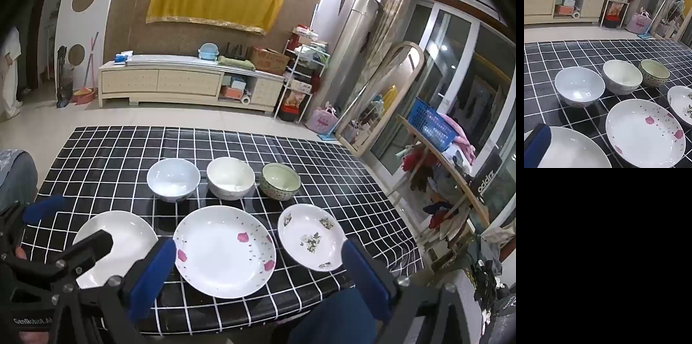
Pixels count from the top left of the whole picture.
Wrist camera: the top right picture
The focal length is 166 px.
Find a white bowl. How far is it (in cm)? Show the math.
Pixel: (622, 77)
Endpoints: (601, 73), (640, 83)
Apparent size = sqrt((640 - 601)^2 + (83 - 73)^2) = 40 px
Actual size: about 10.6 cm
Depth = focal length * actual size / apparent size = 166 * 10.6 / 40 = 44.0 cm
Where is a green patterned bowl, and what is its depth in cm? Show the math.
Pixel: (654, 73)
Endpoints: (638, 66), (667, 80)
Apparent size = sqrt((667 - 638)^2 + (80 - 66)^2) = 32 px
Actual size: about 9.5 cm
Depth = focal length * actual size / apparent size = 166 * 9.5 / 32 = 49.3 cm
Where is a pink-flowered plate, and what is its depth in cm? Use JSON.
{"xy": [644, 135], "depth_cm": 35.2}
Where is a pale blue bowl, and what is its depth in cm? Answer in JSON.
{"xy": [580, 86], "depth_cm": 38.9}
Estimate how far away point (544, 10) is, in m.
1.441
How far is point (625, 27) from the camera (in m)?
2.137
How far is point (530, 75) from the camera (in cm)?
39.3
